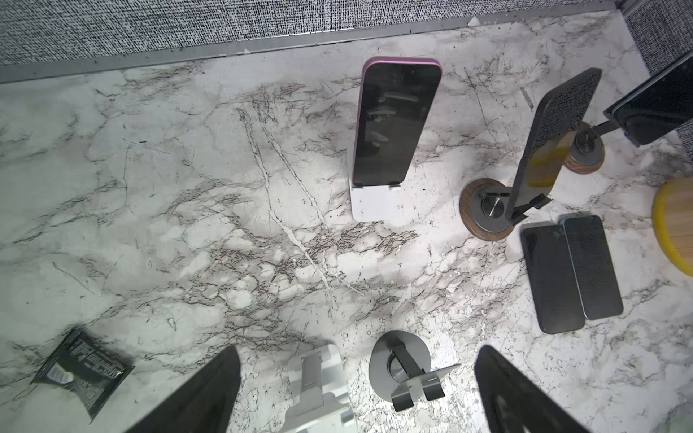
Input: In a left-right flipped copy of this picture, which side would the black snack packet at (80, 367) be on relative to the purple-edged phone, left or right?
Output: right
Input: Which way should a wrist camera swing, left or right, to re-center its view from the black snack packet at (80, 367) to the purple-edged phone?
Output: right
